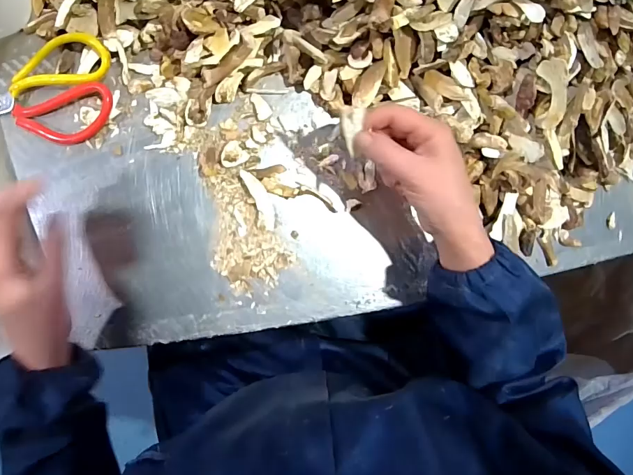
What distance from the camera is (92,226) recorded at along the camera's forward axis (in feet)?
1.18

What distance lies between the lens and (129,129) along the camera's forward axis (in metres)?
0.36

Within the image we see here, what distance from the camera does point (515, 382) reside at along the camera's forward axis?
333 millimetres

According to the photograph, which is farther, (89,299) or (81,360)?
(89,299)

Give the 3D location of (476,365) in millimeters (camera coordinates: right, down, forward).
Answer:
(141, 108, 343)

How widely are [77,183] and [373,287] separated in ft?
0.98

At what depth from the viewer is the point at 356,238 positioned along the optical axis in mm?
403

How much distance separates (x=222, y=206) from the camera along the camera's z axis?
0.37 metres

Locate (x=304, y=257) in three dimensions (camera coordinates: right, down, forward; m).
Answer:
(-0.011, 0.018, 0.395)

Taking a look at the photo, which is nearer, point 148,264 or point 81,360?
point 81,360

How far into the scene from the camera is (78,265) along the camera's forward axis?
1.180 ft

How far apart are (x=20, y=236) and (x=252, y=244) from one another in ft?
0.65

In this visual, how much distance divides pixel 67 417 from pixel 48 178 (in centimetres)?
22.3

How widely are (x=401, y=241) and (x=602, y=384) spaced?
19.11 inches

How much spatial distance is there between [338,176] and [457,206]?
12.3cm

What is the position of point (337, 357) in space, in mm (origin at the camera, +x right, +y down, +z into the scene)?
(23, 123, 432)

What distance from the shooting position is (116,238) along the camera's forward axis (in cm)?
36.5

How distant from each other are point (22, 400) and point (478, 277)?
35.4 centimetres

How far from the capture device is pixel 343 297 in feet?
1.33

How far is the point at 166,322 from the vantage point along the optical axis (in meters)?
0.38

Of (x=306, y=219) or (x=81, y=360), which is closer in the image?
(x=81, y=360)
